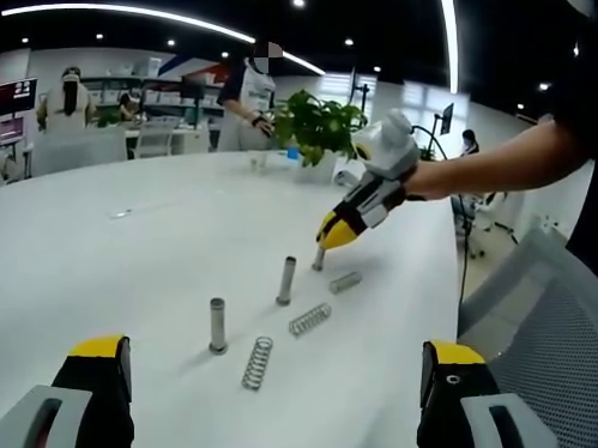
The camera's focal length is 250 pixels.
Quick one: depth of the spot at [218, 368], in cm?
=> 18.0 cm.
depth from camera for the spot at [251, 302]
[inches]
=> 10.6 in.
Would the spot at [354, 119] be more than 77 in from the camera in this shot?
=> No.
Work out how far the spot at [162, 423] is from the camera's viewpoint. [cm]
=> 11.7 cm.
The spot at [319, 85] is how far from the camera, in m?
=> 5.029 m.
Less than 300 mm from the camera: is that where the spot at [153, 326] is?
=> Yes.
